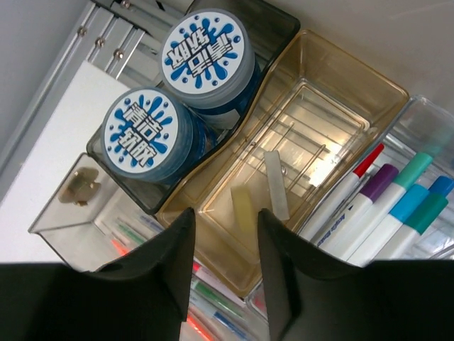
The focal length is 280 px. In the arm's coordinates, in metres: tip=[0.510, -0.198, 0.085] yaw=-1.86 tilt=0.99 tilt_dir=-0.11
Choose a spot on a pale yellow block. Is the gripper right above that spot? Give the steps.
Pale yellow block: at (242, 207)
Where the gripper would land: (257, 210)
Gap right in the picture: about -0.013 m
Gap up in the picture: about 0.003 m
Picture right, in the arm's axes = (cos(yaw), sin(yaw)) = (cos(-1.86), sin(-1.86)) = (-0.285, -0.958)
Picture up, in the arm's axes = (-sin(yaw), cos(yaw)) = (0.958, -0.285)
Move = gap right * picture right + gap up * picture up = -0.013 * (-0.285, -0.958) + 0.003 * (0.958, -0.285) = (0.007, 0.012) m
New position = tip + move = (0.510, -0.198) + (0.007, 0.012) = (0.517, -0.186) m
Distance to move = sqrt(0.007^2 + 0.012^2) = 0.014 m
Lined up (within 0.02 m)? 0.014 < 0.02, so yes
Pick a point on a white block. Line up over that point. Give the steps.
White block: at (277, 182)
Where the gripper would land: (257, 210)
Gap right in the picture: about 0.018 m
Gap up in the picture: about 0.022 m
Picture right, in the arm's axes = (cos(yaw), sin(yaw)) = (cos(-1.86), sin(-1.86)) = (-0.285, -0.958)
Picture up, in the arm's axes = (-sin(yaw), cos(yaw)) = (0.958, -0.285)
Move = gap right * picture right + gap up * picture up = 0.018 * (-0.285, -0.958) + 0.022 * (0.958, -0.285) = (0.016, -0.024) m
New position = tip + move = (0.510, -0.198) + (0.016, -0.024) = (0.526, -0.222) m
Distance to move = sqrt(0.016^2 + (-0.024)^2) = 0.029 m
Lined up already (within 0.02 m)? 0.029 >= 0.02, so no
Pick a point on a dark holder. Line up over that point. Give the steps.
Dark holder: at (284, 21)
Where the gripper would land: (257, 210)
Gap right in the picture: about 0.031 m
Gap up in the picture: about 0.123 m
Picture right, in the arm's axes = (cos(yaw), sin(yaw)) = (cos(-1.86), sin(-1.86)) = (-0.285, -0.958)
Picture up, in the arm's axes = (-sin(yaw), cos(yaw)) = (0.958, -0.285)
Move = gap right * picture right + gap up * picture up = 0.031 * (-0.285, -0.958) + 0.123 * (0.958, -0.285) = (0.109, -0.065) m
New position = tip + move = (0.510, -0.198) + (0.109, -0.065) = (0.619, -0.263) m
Distance to move = sqrt(0.109^2 + (-0.065)^2) = 0.127 m
Lined up already (within 0.02 m)? 0.127 >= 0.02, so no
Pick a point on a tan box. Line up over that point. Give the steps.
Tan box: at (369, 93)
Where the gripper would land: (257, 210)
Gap right in the picture: about 0.086 m
Gap up in the picture: about 0.081 m
Picture right, in the arm's axes = (cos(yaw), sin(yaw)) = (cos(-1.86), sin(-1.86)) = (-0.285, -0.958)
Picture up, in the arm's axes = (-sin(yaw), cos(yaw)) = (0.958, -0.285)
Move = gap right * picture right + gap up * picture up = 0.086 * (-0.285, -0.958) + 0.081 * (0.958, -0.285) = (0.053, -0.105) m
New position = tip + move = (0.510, -0.198) + (0.053, -0.105) = (0.563, -0.303) m
Distance to move = sqrt(0.053^2 + (-0.105)^2) = 0.118 m
Lined up already (within 0.02 m)? 0.118 >= 0.02, so no
